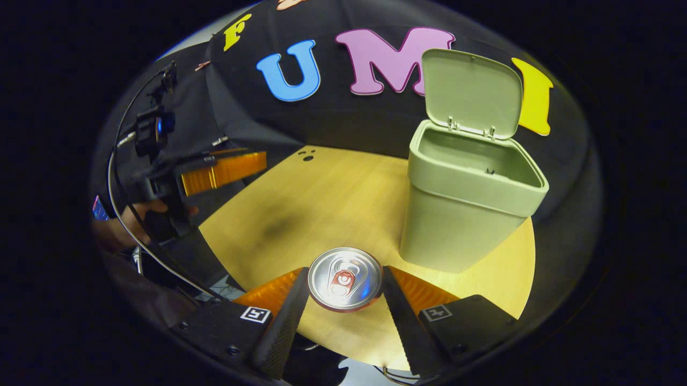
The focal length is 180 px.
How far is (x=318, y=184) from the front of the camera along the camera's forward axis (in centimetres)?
66.6

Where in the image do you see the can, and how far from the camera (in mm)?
(345, 279), 124 mm

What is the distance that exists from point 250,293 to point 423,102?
0.61 m

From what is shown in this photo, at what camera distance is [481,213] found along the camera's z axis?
0.17 metres

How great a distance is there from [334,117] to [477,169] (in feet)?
1.92

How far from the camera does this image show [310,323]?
27.7 centimetres

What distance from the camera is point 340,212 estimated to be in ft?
1.74

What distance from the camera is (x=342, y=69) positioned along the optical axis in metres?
0.42

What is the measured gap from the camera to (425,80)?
0.22m

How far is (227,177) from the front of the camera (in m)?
0.17

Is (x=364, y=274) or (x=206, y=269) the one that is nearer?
(x=364, y=274)

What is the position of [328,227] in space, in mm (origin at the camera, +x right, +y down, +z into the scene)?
(-44, 90, 491)

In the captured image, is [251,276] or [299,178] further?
[299,178]

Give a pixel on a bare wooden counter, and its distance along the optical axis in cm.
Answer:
[301, 214], 54.8 cm

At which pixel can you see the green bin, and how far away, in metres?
(461, 214), 0.192 metres

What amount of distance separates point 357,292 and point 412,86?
1.863ft

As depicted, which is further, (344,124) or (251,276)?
(344,124)

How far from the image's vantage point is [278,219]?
54.9cm

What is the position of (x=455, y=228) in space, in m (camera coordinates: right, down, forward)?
(0.164, 0.047, 0.214)

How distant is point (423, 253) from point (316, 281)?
0.26 m
